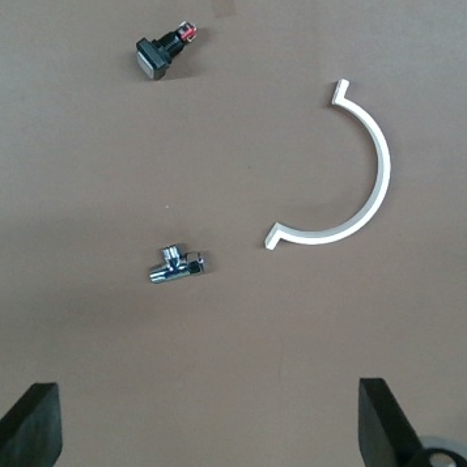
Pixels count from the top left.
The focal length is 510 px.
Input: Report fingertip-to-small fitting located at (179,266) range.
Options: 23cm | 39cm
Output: 39cm
